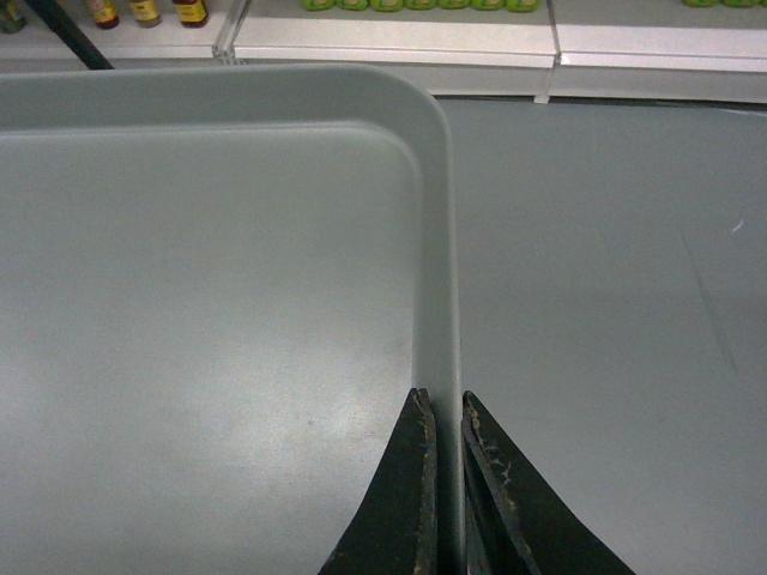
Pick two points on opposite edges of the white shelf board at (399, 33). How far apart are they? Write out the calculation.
Actual span: about 86.7 cm
Endpoints: (239, 32), (553, 35)
Span in pixels = sqrt((553 - 239)^2 + (35 - 32)^2) = 314 px
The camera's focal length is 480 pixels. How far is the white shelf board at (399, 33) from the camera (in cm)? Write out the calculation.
Distance from the camera = focal length * actual span / span in pixels = 480 * 86.7 / 314 = 132.5 cm
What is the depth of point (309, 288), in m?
0.12
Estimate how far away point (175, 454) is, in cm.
10.4
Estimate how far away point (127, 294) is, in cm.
12.3
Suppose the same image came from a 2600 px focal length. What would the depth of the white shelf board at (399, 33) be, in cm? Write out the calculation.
Distance from the camera = focal length * actual span / span in pixels = 2600 * 86.7 / 314 = 717.9 cm
